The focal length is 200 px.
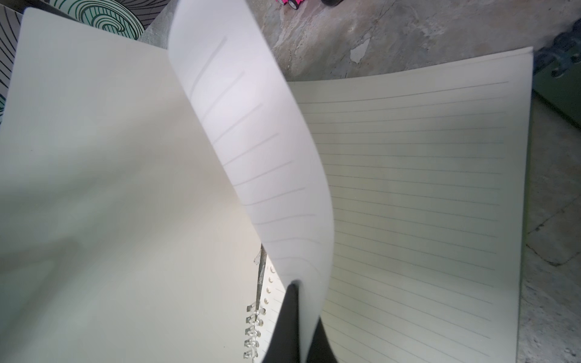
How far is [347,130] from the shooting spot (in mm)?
185

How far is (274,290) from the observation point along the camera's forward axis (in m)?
0.20

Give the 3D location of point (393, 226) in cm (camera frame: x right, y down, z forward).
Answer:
(7.6, 3.3, 15.6)

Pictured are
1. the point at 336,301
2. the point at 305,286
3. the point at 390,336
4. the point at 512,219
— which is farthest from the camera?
the point at 336,301

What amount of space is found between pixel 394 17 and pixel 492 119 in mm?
112

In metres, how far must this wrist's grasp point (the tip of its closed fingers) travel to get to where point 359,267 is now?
0.09

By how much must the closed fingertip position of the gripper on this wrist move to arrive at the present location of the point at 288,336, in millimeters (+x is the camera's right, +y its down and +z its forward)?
(-3, -4, -30)

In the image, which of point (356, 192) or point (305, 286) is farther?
point (356, 192)

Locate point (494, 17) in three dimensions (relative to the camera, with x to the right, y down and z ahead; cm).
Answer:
(13.7, -10.4, 14.0)

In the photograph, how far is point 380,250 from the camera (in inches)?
6.24

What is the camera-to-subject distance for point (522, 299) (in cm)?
11.7

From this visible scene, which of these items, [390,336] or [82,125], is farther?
[390,336]

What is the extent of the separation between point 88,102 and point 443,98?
8.36 inches

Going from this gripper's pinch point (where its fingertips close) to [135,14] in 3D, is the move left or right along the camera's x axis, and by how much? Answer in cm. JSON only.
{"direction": "left", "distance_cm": 38.0}

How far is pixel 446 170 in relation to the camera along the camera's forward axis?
14.3 centimetres

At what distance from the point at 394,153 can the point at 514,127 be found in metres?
0.07

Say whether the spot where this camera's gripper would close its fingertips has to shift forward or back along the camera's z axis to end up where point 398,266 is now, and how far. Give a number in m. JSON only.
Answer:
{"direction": "forward", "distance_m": 0.056}

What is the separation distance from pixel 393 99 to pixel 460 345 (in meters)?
0.17

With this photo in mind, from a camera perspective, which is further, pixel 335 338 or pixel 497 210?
pixel 335 338

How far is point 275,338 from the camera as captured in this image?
6.5 centimetres

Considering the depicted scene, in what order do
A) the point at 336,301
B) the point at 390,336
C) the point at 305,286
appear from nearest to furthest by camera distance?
the point at 305,286, the point at 390,336, the point at 336,301

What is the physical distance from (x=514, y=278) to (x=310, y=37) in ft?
0.81

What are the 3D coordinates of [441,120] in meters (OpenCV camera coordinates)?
(0.107, -0.040, 0.148)

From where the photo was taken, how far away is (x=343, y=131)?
0.612ft

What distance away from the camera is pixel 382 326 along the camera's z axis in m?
0.15

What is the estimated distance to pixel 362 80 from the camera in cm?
18.4

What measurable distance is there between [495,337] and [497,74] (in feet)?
0.50
